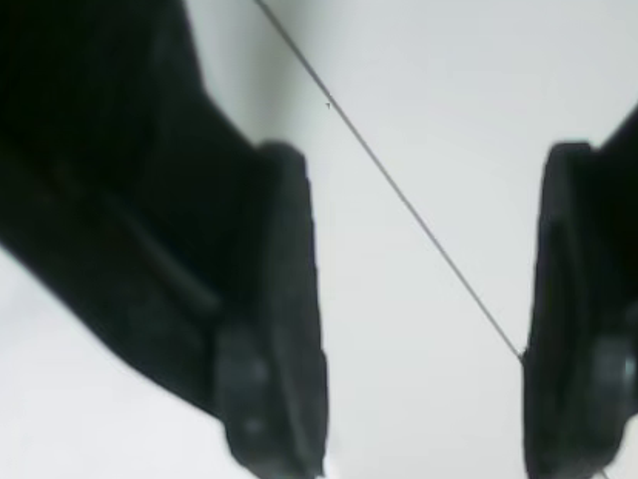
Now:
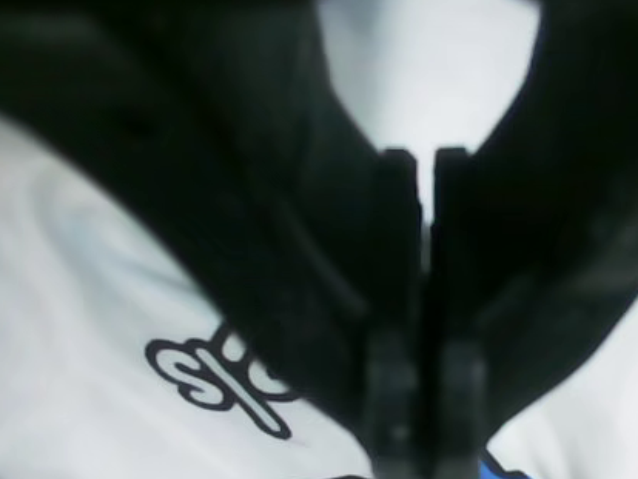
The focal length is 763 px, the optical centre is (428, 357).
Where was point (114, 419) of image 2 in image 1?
out of view
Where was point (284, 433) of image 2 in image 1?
out of view
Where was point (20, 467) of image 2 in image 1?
out of view
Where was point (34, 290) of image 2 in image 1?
out of view
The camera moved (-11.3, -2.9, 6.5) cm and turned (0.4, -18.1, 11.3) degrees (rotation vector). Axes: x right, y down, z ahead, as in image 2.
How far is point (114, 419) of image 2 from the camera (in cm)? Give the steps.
In image 1: out of view, so can't triangulate
Depth ≈ 18.0 cm
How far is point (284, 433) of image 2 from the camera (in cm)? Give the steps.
In image 1: out of view, so can't triangulate
Depth ≈ 17.7 cm
